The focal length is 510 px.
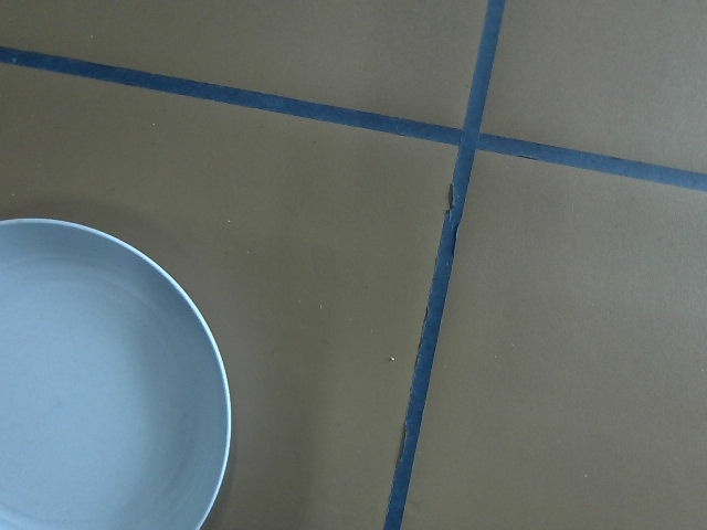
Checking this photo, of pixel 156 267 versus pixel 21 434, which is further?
pixel 21 434

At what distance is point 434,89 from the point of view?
0.311 metres

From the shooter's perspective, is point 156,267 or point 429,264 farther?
point 429,264

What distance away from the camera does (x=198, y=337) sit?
298 millimetres

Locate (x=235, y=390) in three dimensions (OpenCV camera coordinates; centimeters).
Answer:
(-7.4, 7.9, 31.8)

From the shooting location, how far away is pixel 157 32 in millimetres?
315

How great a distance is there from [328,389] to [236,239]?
109 millimetres

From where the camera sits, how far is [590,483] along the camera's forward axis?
1.027 ft

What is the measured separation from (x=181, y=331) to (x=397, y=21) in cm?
22.8

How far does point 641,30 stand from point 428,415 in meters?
0.268

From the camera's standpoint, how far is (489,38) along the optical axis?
31.0 cm

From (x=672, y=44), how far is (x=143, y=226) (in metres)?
0.342

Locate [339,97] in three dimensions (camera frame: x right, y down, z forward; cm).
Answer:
(-0.9, -10.1, 31.3)

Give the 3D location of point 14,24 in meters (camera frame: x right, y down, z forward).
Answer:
(-0.212, -0.149, 0.317)

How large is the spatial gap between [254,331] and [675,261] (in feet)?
0.855

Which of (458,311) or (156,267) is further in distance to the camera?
(458,311)

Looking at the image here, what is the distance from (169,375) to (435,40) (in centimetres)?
26.1

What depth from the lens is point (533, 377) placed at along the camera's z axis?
313 millimetres

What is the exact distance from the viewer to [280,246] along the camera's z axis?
31.5 centimetres

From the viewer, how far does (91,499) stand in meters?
0.315

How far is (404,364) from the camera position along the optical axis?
31.5 centimetres
